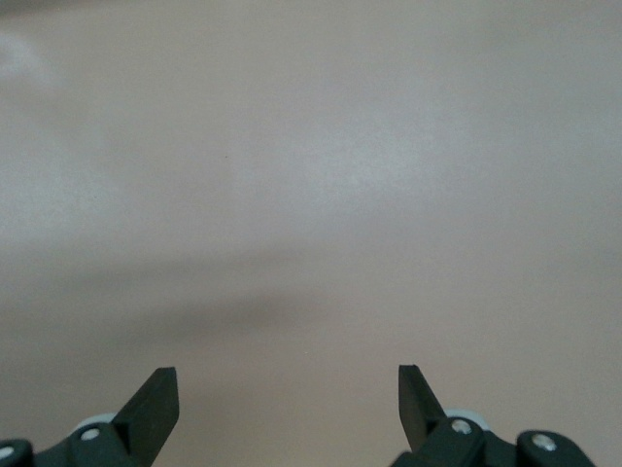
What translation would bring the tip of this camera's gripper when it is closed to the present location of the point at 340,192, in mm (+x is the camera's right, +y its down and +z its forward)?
(56, -131, 464)

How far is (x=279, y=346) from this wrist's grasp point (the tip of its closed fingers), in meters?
0.508

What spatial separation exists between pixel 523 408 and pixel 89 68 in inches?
36.95

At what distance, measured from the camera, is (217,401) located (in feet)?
2.152

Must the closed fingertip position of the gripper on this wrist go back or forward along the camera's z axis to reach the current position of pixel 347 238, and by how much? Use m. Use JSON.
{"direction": "forward", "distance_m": 0.472}

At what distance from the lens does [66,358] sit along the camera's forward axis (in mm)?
643

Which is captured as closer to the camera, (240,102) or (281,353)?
(240,102)

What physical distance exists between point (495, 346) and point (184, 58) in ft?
2.343

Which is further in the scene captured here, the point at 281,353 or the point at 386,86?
the point at 281,353

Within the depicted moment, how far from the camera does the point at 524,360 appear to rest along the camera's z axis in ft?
2.170

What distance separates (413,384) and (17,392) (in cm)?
78.6

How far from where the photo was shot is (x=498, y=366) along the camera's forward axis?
26.03 inches

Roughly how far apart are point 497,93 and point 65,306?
2.634 ft

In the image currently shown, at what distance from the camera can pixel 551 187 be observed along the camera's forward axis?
62.5cm

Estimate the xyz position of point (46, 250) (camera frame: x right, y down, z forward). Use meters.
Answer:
(-0.448, 0.026, 0.624)

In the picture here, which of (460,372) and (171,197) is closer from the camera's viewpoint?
(171,197)

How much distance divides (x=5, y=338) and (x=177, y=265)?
323mm

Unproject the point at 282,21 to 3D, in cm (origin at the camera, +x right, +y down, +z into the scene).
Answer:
(-4.9, -33.8, 59.3)

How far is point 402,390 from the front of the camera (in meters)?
0.145

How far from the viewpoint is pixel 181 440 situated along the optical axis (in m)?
0.660

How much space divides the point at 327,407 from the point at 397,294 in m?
0.236

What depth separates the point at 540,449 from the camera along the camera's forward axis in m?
0.092

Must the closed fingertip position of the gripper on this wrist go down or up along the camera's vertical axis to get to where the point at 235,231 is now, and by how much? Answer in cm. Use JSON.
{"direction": "up", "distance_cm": 6.6}

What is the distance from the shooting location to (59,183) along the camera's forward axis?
61.3cm

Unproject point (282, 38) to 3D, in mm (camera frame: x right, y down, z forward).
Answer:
(-50, -313, 596)
